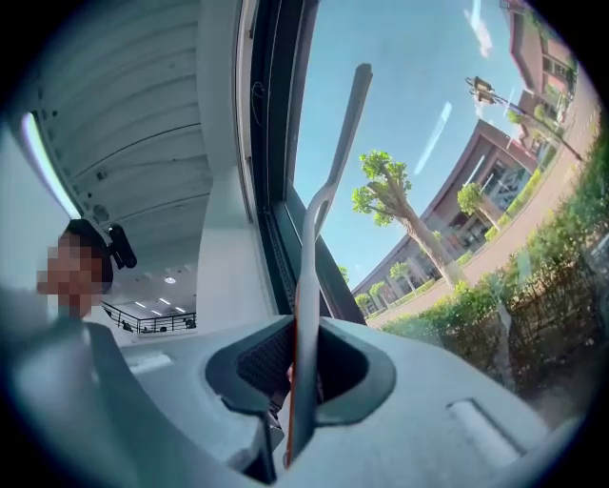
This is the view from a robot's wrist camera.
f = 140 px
What is the depth value of pixel <216, 250>? No need to be exact. Reply in plain English.
=> It's roughly 46 cm from the lens.
Give an estimate of the distance between pixel <206, 189> and pixel <214, 303>. No need to be exact. Reply in plain English.
=> They're about 135 cm apart.
Could you work out the distance between pixel <198, 194> and pixel <276, 226>? No need to be exact. Reply in plain English.
=> Looks like 133 cm.
Less than 27 cm between the lens and pixel <282, 311>?
=> No
i need the depth for pixel <281, 288>
No need to be exact. Reply in plain English.
=> 38 cm, roughly.
